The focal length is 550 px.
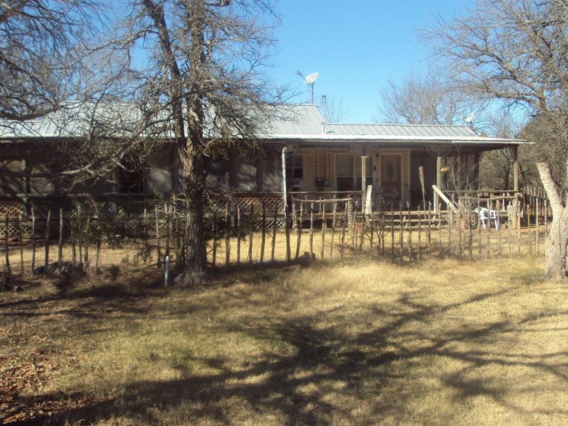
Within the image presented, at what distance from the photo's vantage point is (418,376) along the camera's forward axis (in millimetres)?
4948

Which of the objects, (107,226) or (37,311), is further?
(107,226)

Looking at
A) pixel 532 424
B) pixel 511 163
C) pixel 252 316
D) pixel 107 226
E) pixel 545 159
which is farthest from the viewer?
pixel 511 163

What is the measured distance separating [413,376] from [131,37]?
5.94m

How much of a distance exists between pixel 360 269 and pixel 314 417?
17.6 feet

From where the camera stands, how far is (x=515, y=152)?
18.1 meters

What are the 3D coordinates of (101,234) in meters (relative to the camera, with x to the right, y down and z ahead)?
(-2.90, 0.34, 8.79)

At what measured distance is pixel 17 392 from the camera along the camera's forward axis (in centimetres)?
461

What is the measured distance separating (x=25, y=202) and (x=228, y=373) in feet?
40.8

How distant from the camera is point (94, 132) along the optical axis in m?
7.46

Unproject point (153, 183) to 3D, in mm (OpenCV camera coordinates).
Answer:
(-4021, -910, 17009)

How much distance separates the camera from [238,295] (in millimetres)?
8035

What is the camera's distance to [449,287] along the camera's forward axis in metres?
8.53

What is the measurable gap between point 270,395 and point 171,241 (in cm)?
506

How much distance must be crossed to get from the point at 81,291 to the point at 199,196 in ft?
7.44

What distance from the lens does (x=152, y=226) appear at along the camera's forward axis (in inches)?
363

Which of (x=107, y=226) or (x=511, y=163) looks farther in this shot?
(x=511, y=163)

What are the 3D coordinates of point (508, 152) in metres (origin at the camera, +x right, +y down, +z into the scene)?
(11.40, -3.07, 27.84)

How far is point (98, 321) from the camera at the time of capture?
266 inches

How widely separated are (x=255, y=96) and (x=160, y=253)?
3.20 metres

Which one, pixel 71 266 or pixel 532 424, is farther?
pixel 71 266

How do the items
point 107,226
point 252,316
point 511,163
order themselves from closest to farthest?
1. point 252,316
2. point 107,226
3. point 511,163

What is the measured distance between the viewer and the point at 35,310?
7.26 metres
